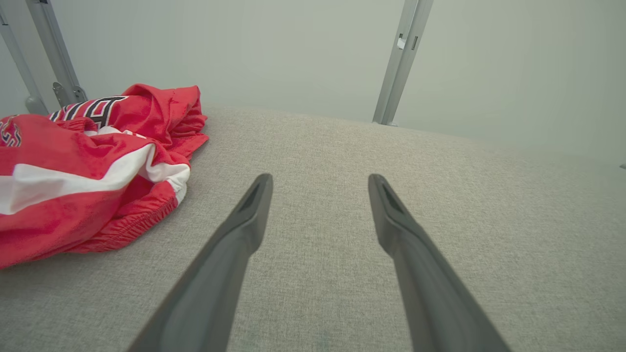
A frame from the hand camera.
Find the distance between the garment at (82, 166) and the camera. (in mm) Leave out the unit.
177
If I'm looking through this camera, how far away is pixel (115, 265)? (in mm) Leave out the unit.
183
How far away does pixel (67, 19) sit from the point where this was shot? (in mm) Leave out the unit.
639
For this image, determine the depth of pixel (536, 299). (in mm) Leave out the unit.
195
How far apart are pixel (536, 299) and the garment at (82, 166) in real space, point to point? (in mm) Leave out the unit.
389
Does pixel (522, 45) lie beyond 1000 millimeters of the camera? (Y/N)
N
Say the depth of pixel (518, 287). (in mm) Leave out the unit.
202
